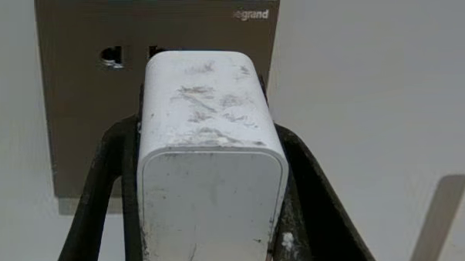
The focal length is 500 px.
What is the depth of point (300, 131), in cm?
21.7
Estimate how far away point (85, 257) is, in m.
0.09
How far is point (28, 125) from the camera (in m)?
0.21
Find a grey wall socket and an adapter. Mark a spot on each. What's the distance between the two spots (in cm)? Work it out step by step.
Grey wall socket: pixel (89, 112), depth ≈ 20.3 cm
Adapter: pixel (210, 196), depth ≈ 9.9 cm
Offset in the image plane ≈ 4.6 cm
Depth offset = 20.3 − 9.9 = 10.4 cm
Distance = √(offset in the image plane² + depth offset²) = √(4.6² + 10.4²) = 11.4 cm
